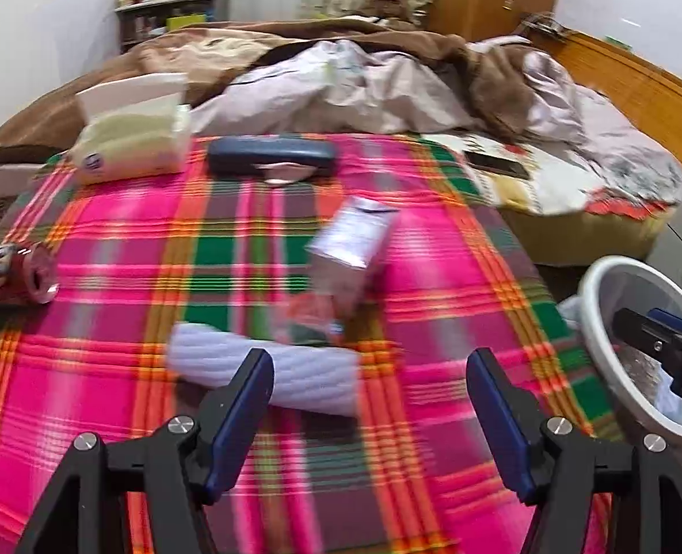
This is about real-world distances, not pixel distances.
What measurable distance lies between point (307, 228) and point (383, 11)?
2.376m

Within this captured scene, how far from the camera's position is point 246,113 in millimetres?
515

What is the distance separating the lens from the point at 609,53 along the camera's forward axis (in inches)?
39.35

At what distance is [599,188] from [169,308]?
93.9 centimetres

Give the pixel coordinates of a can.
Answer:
(13, 271)

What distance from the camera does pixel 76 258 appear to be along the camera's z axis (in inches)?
9.69

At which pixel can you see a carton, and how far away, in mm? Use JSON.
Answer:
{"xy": [353, 245], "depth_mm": 218}

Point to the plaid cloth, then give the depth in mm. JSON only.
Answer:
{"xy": [431, 302], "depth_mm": 257}

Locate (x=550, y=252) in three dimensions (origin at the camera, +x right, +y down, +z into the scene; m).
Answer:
(0.462, -0.051, 0.688)

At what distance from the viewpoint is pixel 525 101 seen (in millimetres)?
809

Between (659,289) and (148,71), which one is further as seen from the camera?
(148,71)

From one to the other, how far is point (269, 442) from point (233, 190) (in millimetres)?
242

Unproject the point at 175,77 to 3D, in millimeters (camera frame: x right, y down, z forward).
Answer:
(-174, -202, 295)

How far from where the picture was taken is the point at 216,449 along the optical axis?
0.214 feet

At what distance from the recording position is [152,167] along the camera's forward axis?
32.8 cm

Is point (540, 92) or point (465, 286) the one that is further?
point (540, 92)

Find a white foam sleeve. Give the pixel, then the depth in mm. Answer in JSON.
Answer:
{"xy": [314, 378], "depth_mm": 176}

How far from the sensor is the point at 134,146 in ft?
1.007

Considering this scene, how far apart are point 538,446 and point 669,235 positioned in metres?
1.005

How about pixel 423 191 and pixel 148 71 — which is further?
pixel 148 71

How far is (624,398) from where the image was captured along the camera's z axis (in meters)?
0.202
